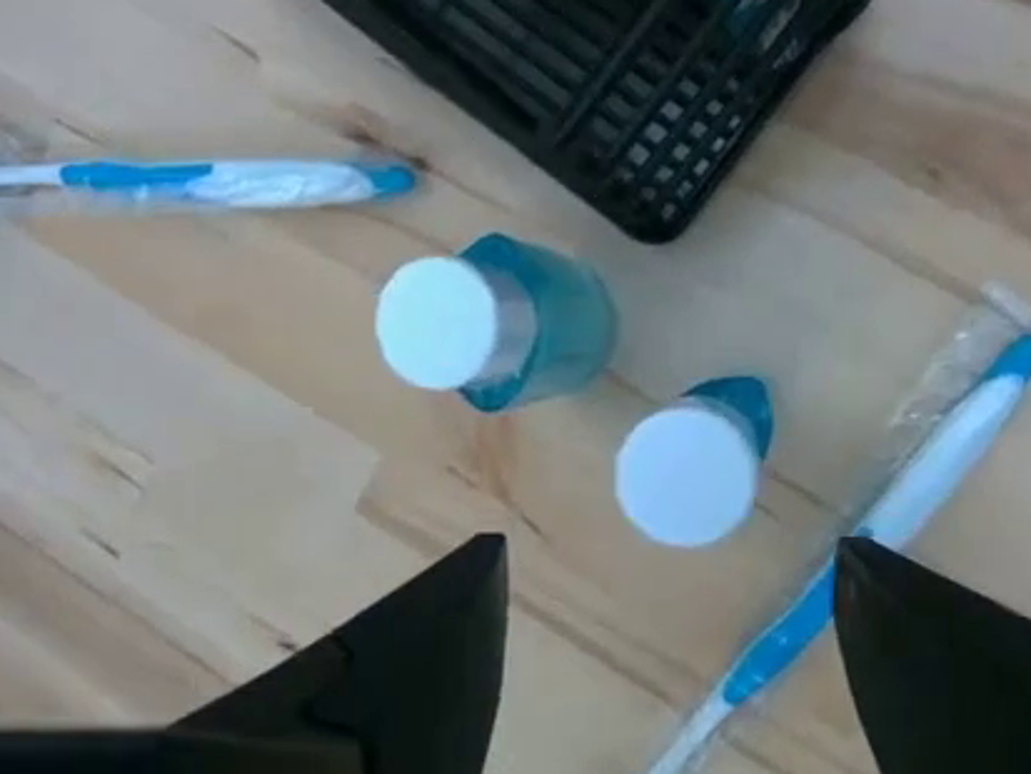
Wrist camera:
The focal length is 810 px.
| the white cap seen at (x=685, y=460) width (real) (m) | 0.022 |
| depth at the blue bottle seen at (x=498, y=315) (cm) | 13.4 |
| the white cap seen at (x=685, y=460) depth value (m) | 0.127 |
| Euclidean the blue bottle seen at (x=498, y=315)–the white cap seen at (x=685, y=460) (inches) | 1.5 |
